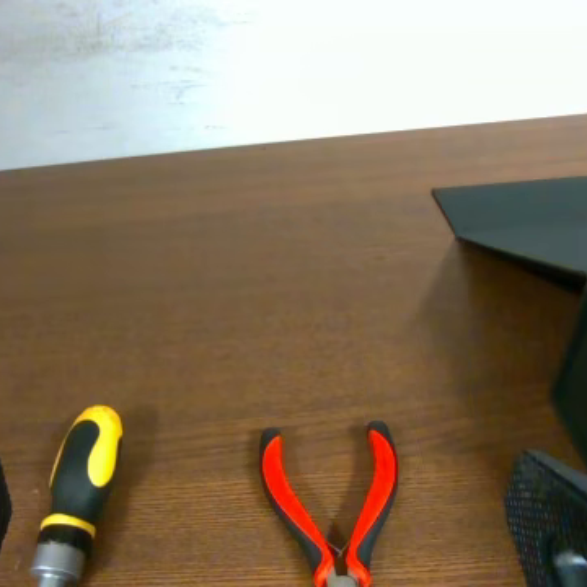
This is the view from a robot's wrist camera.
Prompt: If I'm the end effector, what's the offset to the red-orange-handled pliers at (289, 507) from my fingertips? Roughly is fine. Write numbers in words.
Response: Right by fourteen millimetres, down by one hundred twenty-three millimetres, forward by one hundred four millimetres

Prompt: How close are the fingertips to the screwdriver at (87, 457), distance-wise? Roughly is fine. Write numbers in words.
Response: One hundred eighty-three millimetres

